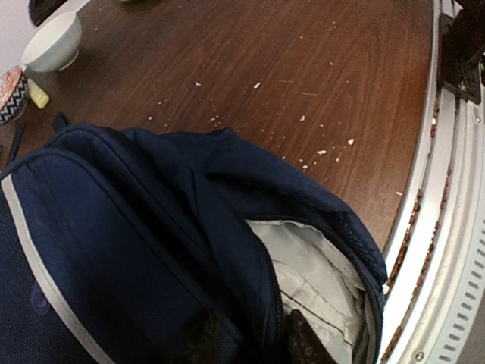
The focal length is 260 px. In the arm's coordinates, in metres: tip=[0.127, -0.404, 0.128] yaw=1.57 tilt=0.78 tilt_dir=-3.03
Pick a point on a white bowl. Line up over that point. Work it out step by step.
White bowl: at (53, 48)
Going straight down, the gripper lands at: (266, 300)
Gap right in the picture: about -0.302 m
Gap up in the picture: about 0.309 m
Picture right, in the arm's axes = (cos(yaw), sin(yaw)) = (cos(1.57), sin(1.57)) = (0.001, 1.000)
Picture up, in the arm's axes = (-sin(yaw), cos(yaw)) = (-1.000, 0.001)
Move = gap right * picture right + gap up * picture up = -0.302 * (0.001, 1.000) + 0.309 * (-1.000, 0.001) = (-0.309, -0.302) m
Goal = tip + move = (0.127, -0.404) + (-0.309, -0.302) = (-0.182, -0.706) m
Distance to move = sqrt((-0.309)^2 + (-0.302)^2) = 0.432 m
Lined up before moving (within 0.02 m)? 0.432 >= 0.02, so no
